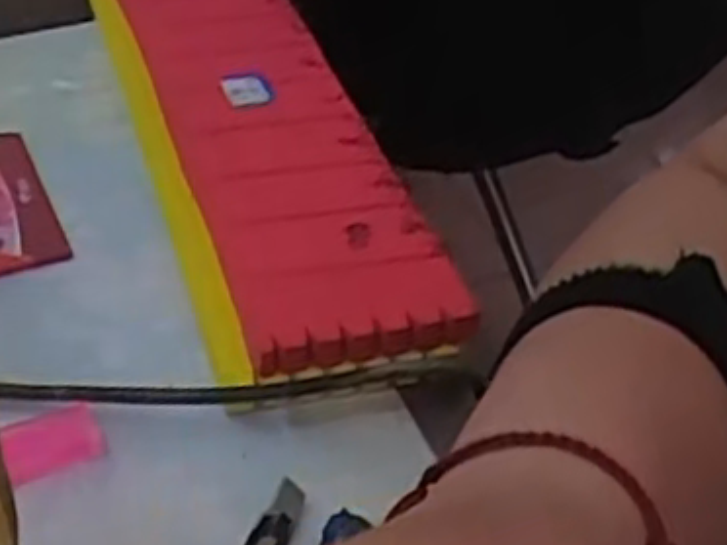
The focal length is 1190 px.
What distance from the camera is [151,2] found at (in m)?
0.53

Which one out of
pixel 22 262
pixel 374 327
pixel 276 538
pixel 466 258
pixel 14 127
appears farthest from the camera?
pixel 466 258

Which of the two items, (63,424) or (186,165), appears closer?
(63,424)

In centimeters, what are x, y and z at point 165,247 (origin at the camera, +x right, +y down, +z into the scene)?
(-7.3, -1.0, 43.6)

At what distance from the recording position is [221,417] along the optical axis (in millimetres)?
374

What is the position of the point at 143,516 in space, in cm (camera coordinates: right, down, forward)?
(-6.6, 7.4, 35.1)

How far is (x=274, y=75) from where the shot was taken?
0.49 meters

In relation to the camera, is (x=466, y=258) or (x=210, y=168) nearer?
(x=210, y=168)

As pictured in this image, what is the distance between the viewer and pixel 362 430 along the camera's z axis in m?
0.38

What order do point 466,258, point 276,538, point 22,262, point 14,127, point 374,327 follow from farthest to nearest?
point 466,258 → point 14,127 → point 22,262 → point 374,327 → point 276,538

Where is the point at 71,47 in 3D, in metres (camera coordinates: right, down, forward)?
(-0.136, -0.105, 0.548)

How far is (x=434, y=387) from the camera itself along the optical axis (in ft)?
1.31

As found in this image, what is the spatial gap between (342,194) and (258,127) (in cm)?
5.1

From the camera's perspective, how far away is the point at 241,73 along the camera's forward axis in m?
0.49

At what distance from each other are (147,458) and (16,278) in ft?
0.34

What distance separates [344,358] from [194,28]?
198 mm

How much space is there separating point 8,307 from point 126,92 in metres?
0.14

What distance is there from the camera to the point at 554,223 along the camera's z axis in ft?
3.94

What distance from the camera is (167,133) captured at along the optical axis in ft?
1.56

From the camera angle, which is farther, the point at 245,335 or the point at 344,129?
the point at 344,129

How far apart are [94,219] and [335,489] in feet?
0.53

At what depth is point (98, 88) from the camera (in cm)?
52.4

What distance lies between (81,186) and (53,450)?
0.470ft
